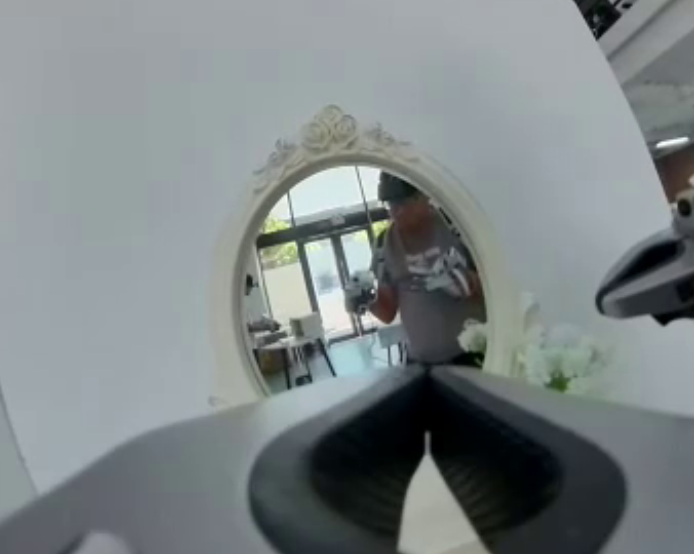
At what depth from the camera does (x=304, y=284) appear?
598mm

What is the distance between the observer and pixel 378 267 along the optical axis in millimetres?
604

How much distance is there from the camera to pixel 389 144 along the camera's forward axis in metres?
0.544

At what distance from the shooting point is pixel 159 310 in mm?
565

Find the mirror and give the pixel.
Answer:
(350, 273)

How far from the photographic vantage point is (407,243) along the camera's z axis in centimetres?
59.0

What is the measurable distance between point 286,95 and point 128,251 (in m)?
0.436

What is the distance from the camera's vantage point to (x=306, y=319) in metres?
0.601

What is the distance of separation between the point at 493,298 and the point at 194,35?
0.881m

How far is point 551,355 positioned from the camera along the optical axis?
0.400 m

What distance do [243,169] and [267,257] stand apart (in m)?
0.169

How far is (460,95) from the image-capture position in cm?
56.9

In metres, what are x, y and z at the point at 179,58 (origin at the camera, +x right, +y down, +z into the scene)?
(-0.403, -0.465, 0.573)

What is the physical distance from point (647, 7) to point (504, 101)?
9.584ft

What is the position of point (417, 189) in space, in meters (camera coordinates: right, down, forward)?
(0.135, -0.168, 0.572)
